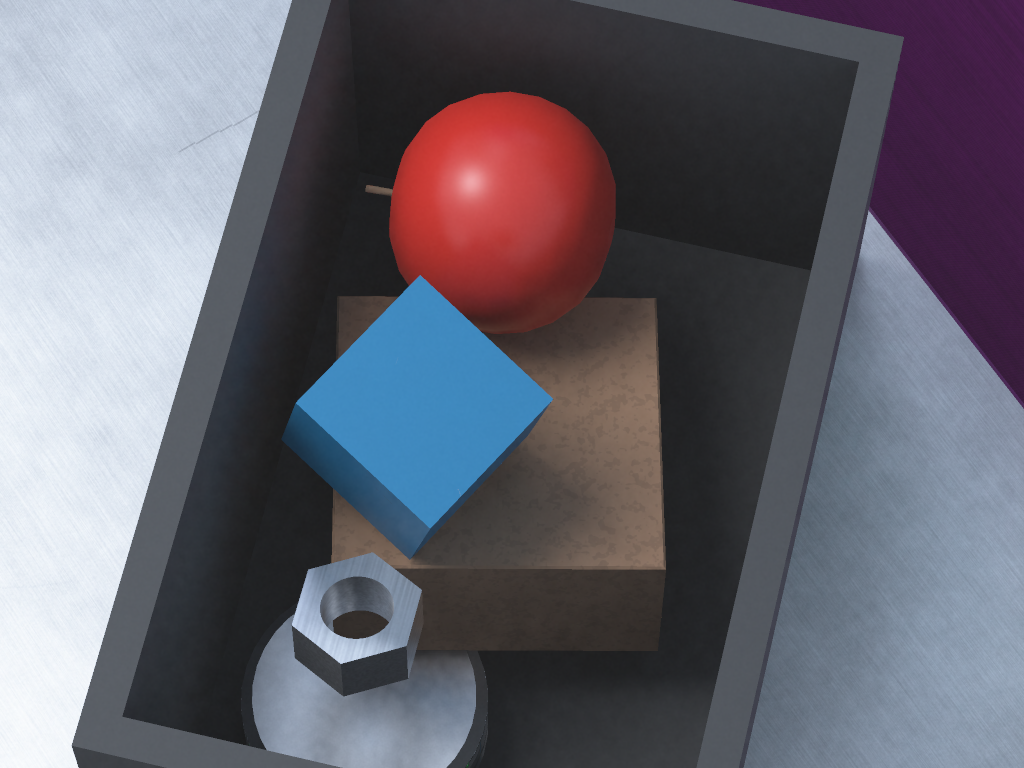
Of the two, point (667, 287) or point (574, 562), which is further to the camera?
point (667, 287)

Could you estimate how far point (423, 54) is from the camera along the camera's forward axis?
137.1 cm

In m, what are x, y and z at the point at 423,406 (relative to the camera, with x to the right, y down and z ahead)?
(-0.028, 0.007, 1.264)

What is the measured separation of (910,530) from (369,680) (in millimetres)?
233

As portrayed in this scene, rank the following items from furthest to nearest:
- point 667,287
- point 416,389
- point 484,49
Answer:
point 667,287
point 484,49
point 416,389

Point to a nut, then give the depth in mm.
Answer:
[350,594], 1306 mm

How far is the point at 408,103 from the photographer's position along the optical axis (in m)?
1.409

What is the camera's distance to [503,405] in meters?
1.267

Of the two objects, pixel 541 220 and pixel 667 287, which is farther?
pixel 667 287

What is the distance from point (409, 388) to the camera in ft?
4.148

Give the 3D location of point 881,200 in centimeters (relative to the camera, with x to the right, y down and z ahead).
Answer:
(19.7, -9.8, 210.9)

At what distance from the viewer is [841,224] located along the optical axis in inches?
50.34

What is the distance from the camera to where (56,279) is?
4.778ft

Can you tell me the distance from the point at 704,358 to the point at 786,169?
90 millimetres

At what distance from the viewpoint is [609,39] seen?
1329 millimetres

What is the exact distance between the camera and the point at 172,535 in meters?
1.236

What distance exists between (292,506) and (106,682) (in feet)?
0.697

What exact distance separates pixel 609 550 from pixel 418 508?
0.088 metres
